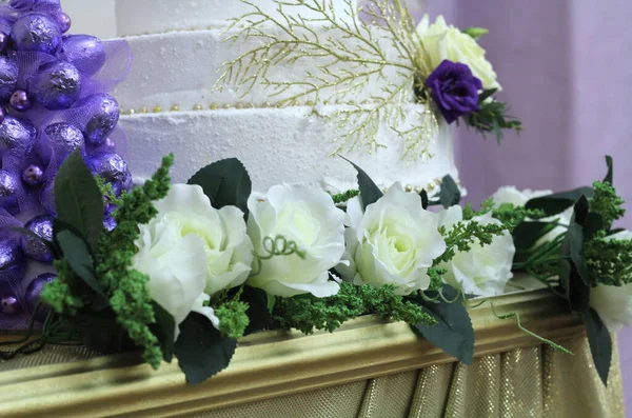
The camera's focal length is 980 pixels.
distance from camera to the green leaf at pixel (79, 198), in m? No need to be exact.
Roughly 0.60 meters.
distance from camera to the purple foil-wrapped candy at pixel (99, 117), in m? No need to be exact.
Roughly 0.74 meters.
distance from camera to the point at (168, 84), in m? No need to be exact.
Roughly 0.85 meters.
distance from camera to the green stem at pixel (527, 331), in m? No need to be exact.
Roughly 0.74 meters.
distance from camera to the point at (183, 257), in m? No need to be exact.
Roughly 0.59 meters.
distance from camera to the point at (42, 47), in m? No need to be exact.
Roughly 0.72 meters.
